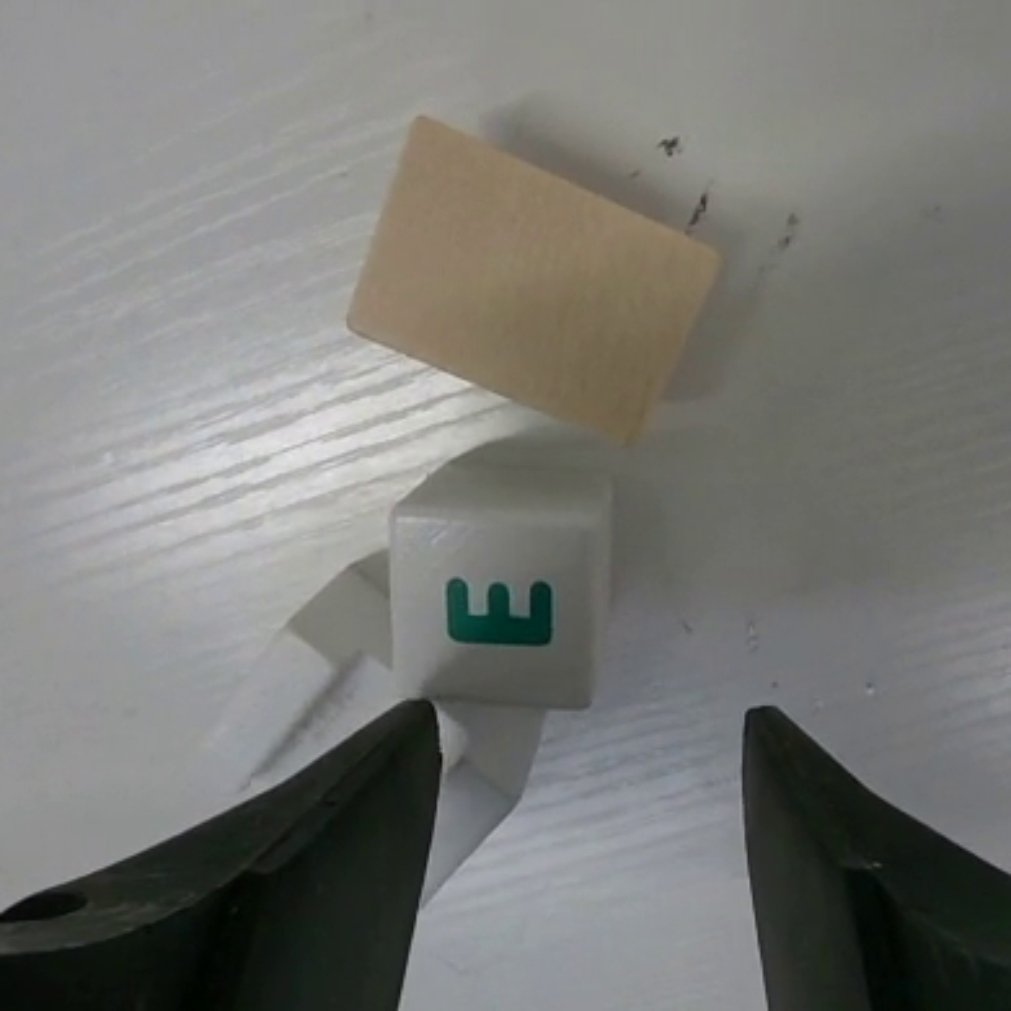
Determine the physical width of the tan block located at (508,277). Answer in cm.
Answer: 2.9 centimetres
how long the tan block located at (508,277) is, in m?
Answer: 0.044 metres
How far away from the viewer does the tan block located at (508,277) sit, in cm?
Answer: 13.6 centimetres
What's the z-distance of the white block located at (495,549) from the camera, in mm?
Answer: 141 millimetres
